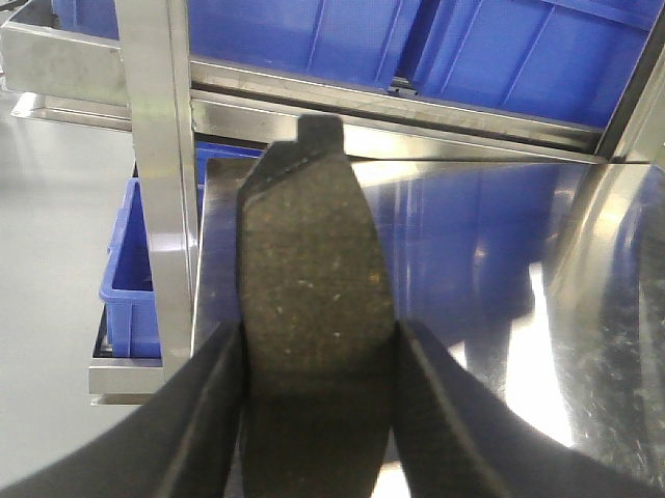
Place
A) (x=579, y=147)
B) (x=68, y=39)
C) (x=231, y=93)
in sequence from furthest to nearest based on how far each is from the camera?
(x=579, y=147)
(x=231, y=93)
(x=68, y=39)

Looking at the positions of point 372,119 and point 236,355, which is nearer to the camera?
point 236,355

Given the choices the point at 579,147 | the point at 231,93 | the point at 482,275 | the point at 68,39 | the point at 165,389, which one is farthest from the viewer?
the point at 579,147

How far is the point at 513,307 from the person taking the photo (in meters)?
0.446

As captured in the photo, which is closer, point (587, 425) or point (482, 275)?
point (587, 425)

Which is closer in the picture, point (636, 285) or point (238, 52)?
point (636, 285)

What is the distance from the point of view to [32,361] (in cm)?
136.4

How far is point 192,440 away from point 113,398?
100.7cm

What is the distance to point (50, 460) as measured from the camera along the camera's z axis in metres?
1.152

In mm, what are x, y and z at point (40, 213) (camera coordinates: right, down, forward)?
(-1031, -54, 1891)

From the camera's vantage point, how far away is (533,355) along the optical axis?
40.3 cm

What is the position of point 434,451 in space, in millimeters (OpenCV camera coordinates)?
(18, 36, 83)

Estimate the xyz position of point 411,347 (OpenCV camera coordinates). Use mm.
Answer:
(18, 23, 101)

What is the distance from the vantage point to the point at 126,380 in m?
0.935

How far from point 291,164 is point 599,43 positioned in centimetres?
74.0

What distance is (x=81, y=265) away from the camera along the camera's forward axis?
66.33 inches

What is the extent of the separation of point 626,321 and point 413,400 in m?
0.429

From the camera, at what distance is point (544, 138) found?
0.728 m

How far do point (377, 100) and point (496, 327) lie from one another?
34.0 cm

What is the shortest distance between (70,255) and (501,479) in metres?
1.869

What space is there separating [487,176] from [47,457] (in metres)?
1.133

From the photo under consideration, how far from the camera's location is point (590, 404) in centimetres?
37.1

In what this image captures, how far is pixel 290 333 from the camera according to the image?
0.106 meters
